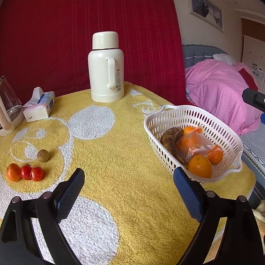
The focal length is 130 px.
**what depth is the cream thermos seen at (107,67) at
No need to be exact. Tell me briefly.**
Maybe 13 inches.

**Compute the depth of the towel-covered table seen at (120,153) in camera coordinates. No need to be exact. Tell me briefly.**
I'd estimate 9 inches.

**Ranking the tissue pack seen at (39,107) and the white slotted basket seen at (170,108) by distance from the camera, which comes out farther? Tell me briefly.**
the tissue pack

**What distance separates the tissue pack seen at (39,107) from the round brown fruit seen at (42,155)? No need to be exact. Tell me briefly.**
8 inches

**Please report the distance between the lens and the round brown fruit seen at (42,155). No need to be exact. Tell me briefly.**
I'd say 8 inches.

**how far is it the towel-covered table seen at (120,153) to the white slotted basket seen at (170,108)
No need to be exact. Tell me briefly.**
5 inches or so.

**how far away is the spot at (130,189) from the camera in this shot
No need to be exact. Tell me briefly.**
Somewhere near 7 inches.

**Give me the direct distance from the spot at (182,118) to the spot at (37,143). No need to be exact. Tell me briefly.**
My estimate is 14 inches.

